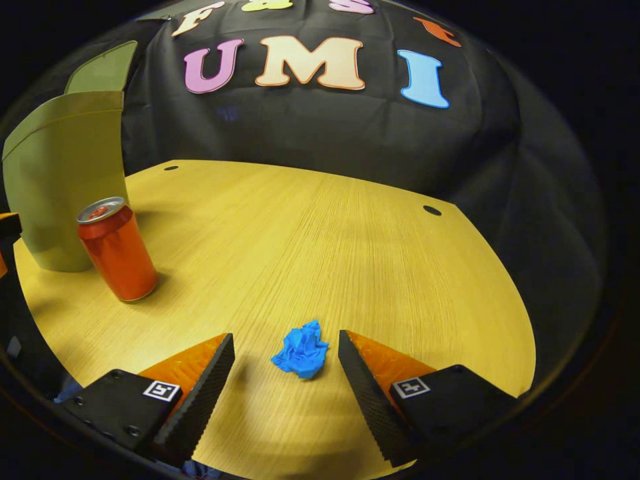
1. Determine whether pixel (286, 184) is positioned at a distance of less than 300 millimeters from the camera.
No
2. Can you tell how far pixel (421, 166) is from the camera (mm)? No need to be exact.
It's 581 millimeters away.
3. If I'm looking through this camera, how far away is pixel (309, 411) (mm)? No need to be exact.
It's 105 millimeters away.
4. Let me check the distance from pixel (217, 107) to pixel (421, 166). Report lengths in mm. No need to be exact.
Roughly 700 millimeters in a straight line.
